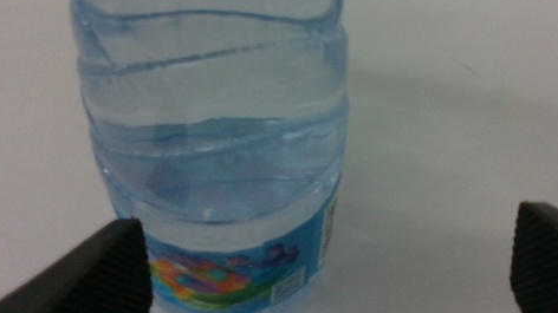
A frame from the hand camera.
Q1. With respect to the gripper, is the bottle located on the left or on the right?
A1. left

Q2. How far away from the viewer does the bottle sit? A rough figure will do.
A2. 24 centimeters

